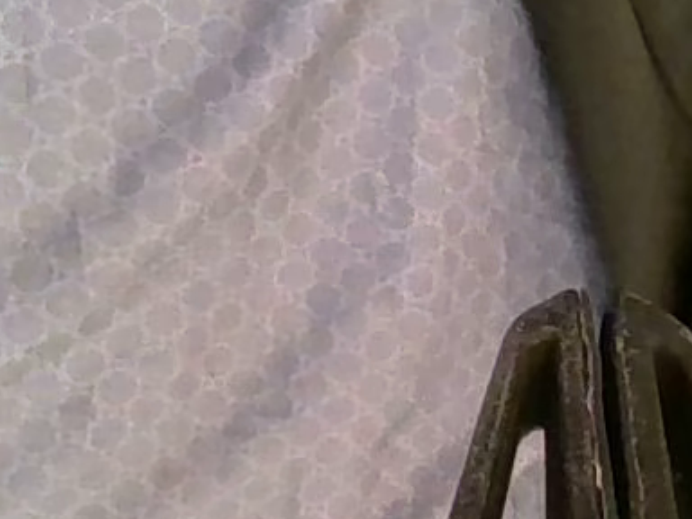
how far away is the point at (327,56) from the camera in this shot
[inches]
It's 8.8 inches away.

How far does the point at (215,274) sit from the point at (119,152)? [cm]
It comes to 2.8 centimetres.

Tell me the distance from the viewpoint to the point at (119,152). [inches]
Depth: 8.3 inches.

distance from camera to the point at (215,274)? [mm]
Approximately 223 millimetres.

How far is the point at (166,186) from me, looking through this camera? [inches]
I'd estimate 8.5 inches.

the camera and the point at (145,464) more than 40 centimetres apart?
no

